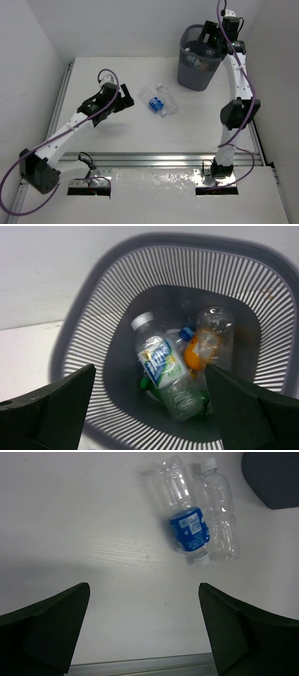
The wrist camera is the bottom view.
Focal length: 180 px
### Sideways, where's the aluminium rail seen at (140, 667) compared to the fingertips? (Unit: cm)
Left: 1.5 cm.

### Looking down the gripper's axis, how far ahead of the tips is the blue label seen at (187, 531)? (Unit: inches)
6.9 in.

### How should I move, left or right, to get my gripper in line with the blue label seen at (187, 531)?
Right.

